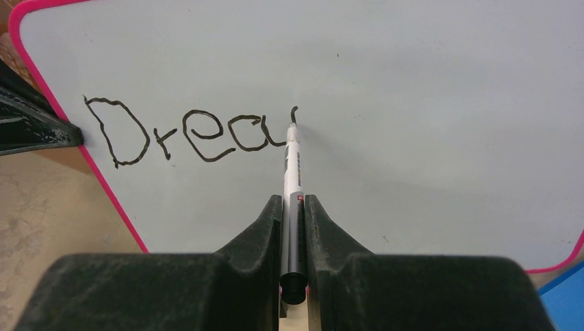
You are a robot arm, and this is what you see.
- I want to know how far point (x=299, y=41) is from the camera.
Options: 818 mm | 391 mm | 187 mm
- 187 mm
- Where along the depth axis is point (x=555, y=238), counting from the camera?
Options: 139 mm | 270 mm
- 270 mm
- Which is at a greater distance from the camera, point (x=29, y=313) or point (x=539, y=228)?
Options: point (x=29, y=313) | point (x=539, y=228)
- point (x=539, y=228)
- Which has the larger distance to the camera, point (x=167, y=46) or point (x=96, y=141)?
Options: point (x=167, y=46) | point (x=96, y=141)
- point (x=96, y=141)
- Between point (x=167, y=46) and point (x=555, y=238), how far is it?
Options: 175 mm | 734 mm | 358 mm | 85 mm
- 358 mm
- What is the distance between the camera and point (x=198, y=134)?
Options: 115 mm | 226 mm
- 226 mm
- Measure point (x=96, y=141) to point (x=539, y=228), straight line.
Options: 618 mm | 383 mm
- 383 mm
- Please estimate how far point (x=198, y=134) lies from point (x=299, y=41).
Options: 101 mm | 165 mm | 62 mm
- 101 mm
